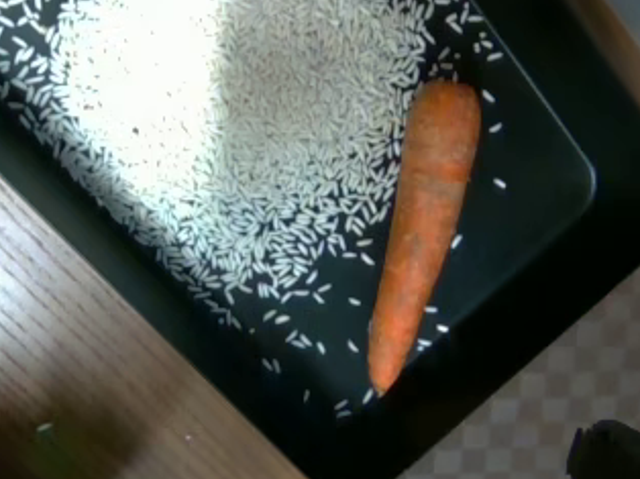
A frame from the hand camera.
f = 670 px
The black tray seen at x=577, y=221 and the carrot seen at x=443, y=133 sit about 8.9 cm from each other.
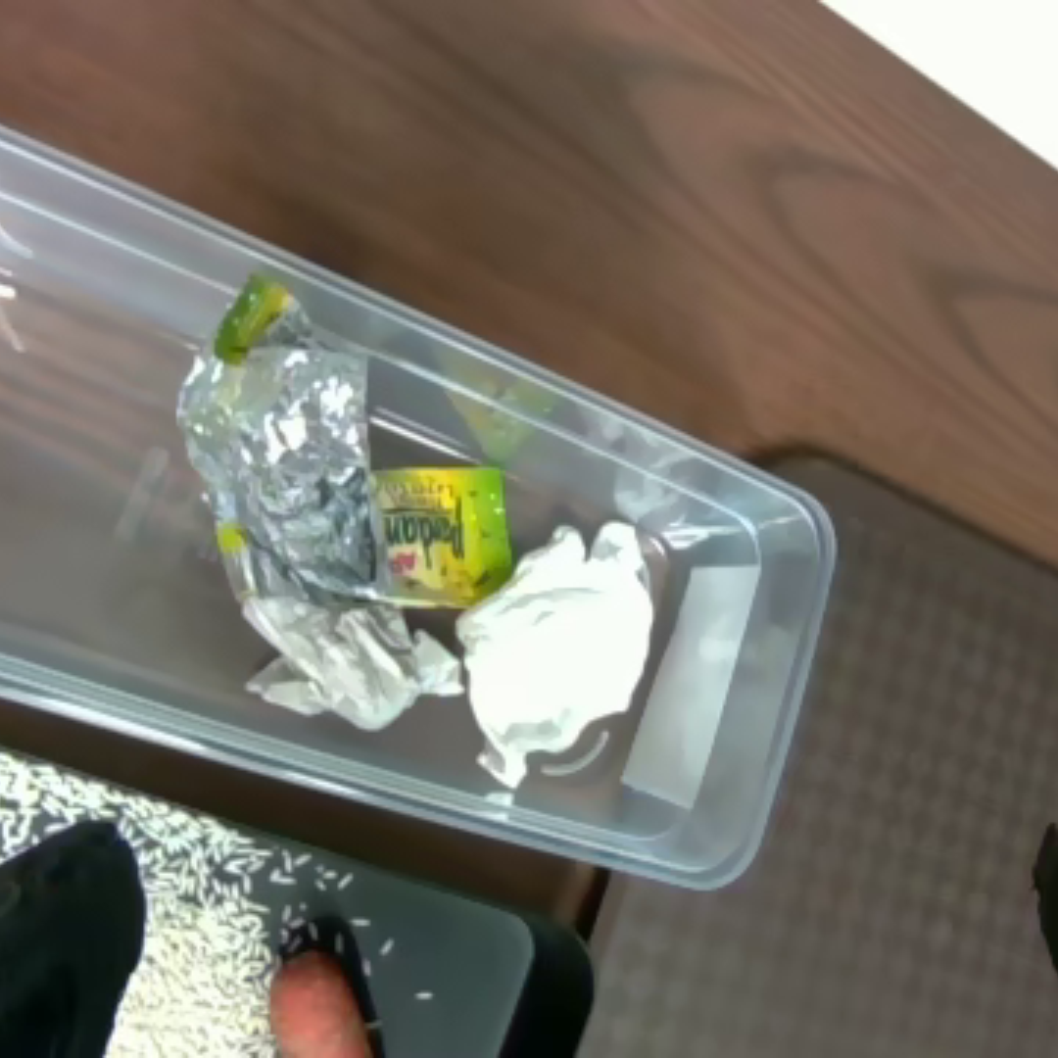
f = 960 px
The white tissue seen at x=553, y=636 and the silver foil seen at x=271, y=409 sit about 13.3 cm from each other.
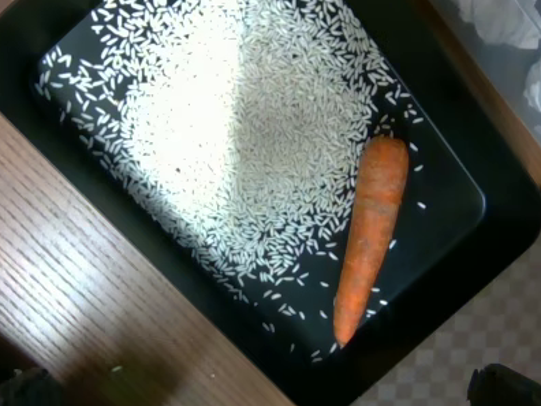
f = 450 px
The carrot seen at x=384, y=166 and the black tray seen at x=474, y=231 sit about 9.1 cm from each other.
